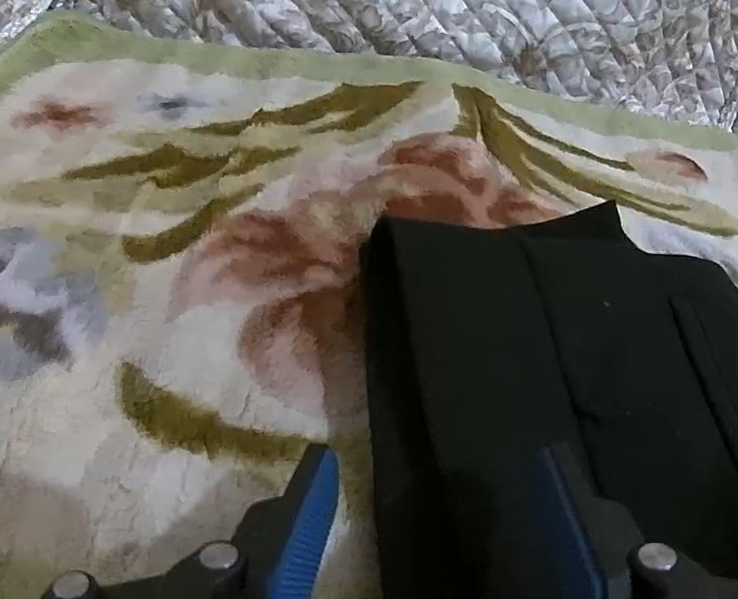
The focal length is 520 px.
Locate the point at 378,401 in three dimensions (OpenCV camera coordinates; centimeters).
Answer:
(0.3, 3.4, 17.1)

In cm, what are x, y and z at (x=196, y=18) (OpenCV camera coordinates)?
(-17.1, -26.6, 42.5)

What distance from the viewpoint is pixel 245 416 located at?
171mm

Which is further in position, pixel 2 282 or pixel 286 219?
pixel 286 219

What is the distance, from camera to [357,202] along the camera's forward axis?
0.892ft

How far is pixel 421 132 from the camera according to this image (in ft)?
1.064

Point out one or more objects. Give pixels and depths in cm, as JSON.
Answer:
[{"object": "floral plush blanket", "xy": [18, 382], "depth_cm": 15.4}]

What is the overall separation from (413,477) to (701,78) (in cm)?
61.6

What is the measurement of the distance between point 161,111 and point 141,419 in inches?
9.05

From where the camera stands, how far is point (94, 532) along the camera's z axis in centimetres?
12.7

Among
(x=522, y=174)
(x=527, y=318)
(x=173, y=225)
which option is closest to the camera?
(x=527, y=318)

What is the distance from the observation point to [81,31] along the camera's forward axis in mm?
361

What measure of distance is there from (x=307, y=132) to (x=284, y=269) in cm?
12.9

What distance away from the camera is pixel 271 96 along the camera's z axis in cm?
35.1

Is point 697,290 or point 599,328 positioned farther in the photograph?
point 697,290

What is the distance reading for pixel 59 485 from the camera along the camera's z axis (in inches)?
5.27

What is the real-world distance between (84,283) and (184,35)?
13.63 inches

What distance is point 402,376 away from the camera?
17.5 cm
